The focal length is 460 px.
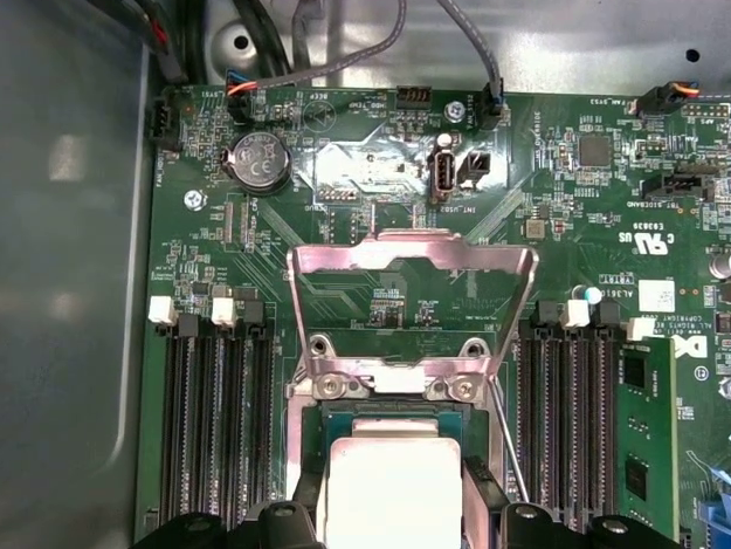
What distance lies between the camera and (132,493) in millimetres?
161

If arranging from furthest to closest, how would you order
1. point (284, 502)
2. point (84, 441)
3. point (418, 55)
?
point (418, 55) > point (84, 441) > point (284, 502)

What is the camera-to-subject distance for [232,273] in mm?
167

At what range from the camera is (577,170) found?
0.17 meters

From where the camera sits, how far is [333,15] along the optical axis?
190 millimetres

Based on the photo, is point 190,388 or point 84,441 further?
point 190,388

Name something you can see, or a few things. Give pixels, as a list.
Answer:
- cpu cover (413,245)

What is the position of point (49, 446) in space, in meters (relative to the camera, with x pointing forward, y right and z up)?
(0.122, -0.084, -0.046)

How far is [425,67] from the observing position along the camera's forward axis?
0.19 meters

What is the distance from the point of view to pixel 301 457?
0.16 metres

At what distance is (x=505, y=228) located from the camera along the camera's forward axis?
0.552 ft

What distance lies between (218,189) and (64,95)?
0.06 meters

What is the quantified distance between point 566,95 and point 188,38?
15.1 cm

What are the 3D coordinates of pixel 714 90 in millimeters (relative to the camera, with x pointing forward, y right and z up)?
(186, 142, 75)

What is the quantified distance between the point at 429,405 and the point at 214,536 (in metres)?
0.08

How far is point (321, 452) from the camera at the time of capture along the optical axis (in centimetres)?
15.6

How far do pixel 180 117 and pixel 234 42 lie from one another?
4.3 centimetres

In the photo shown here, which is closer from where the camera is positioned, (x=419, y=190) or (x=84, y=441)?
(x=84, y=441)
